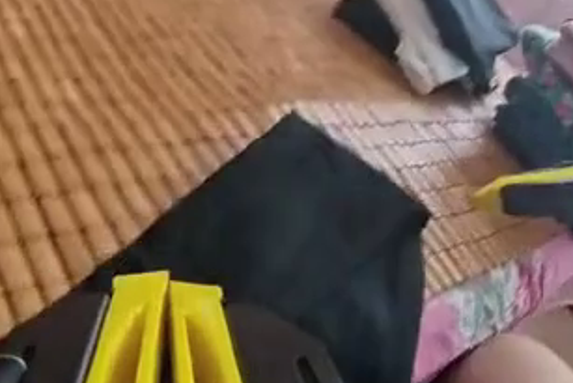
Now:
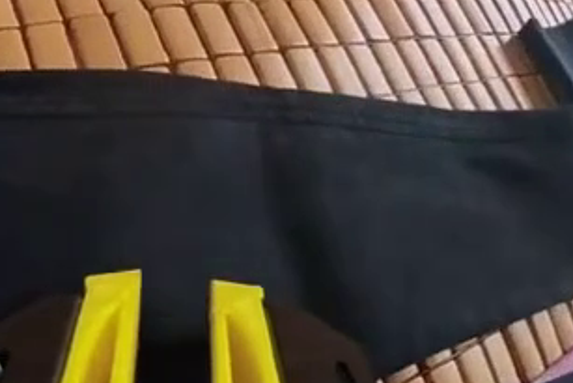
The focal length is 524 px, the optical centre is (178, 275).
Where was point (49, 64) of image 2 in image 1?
out of view
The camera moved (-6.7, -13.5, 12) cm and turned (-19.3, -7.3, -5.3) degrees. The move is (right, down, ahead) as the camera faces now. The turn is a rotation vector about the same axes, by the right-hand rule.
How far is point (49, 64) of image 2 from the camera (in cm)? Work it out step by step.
Match in image 1: out of view, so can't triangulate
Depth ≈ 28.1 cm
